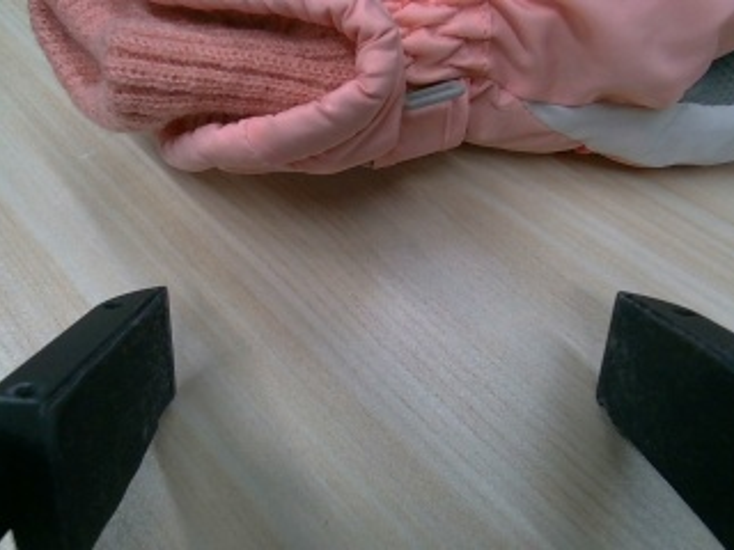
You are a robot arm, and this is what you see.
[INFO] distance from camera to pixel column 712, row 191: 0.132 m.
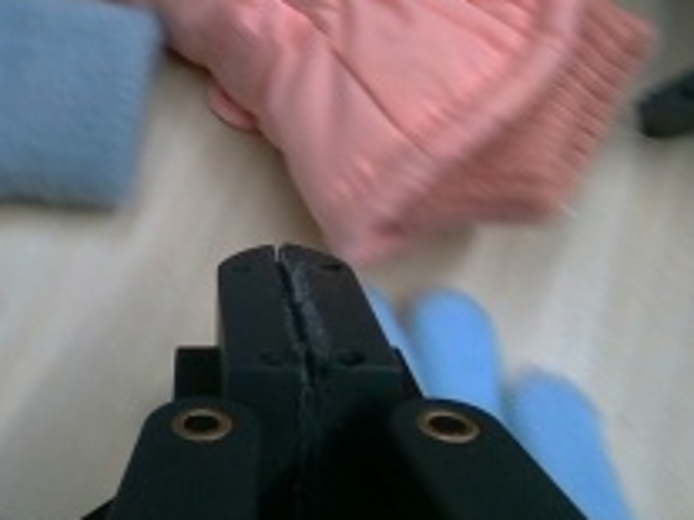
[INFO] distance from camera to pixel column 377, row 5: 0.159 m.
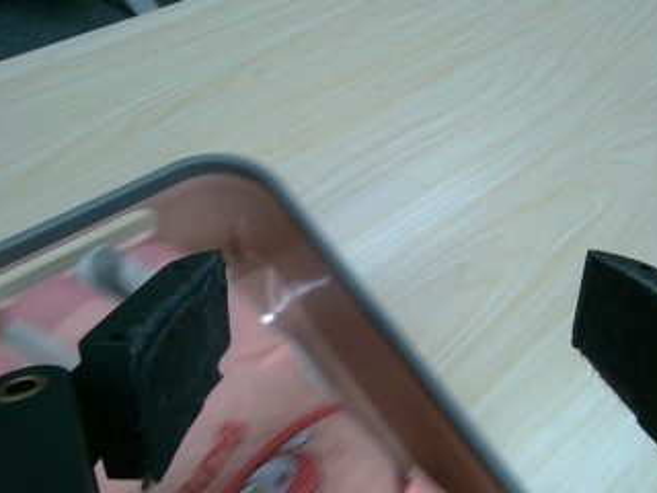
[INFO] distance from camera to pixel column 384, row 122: 0.359 m.
